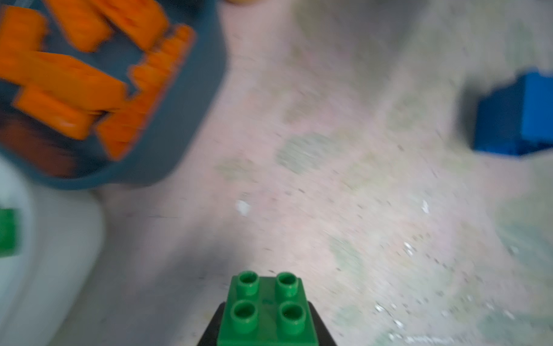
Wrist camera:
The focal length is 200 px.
**Question:** Find the depth of the green brick at pixel (x=267, y=308). Answer in a sentence.
**Answer:** That's 7.1 centimetres.

**Question:** Please estimate how far the green brick at pixel (x=267, y=308) lies from the surface at (x=154, y=183). Tell me briefly.
**Answer:** Roughly 14.3 centimetres in a straight line.

**Question:** Which is at a greater distance from the camera, the surface at (x=30, y=41) or the surface at (x=113, y=138)? Tell me briefly.
**Answer:** The surface at (x=30, y=41).

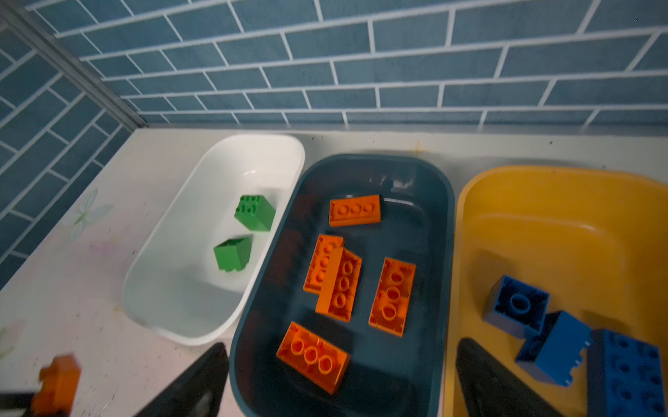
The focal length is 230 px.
**Question:** Find the depth of the yellow container at pixel (x=542, y=235). Answer in a sentence.
**Answer:** That's 24.3 centimetres.

**Question:** Please estimate how far the dark teal container at pixel (x=416, y=223) lies from the yellow container at pixel (x=542, y=235). Tell me briefly.
**Answer:** Roughly 12.4 centimetres in a straight line.

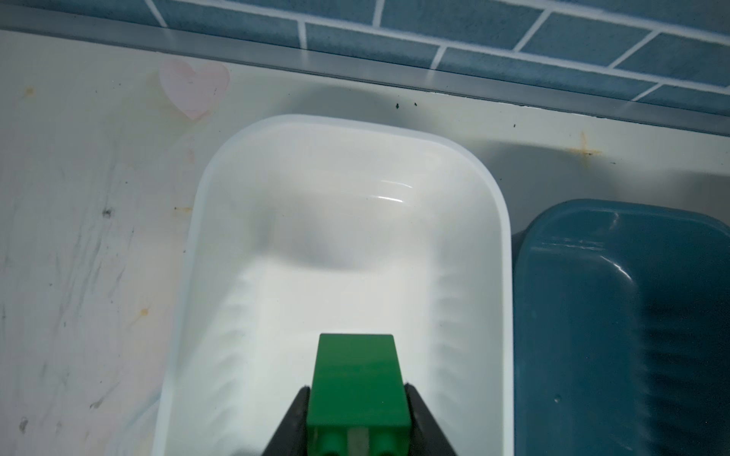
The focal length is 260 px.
**Question:** Find the depth of the green brick at pixel (x=355, y=367). Answer in a sentence.
**Answer:** That's 9.2 centimetres.

**Question:** Please estimate how far the surface at (x=523, y=74) lies from the green brick at pixel (x=355, y=367). Tell me briefly.
**Answer:** Roughly 29.8 centimetres in a straight line.

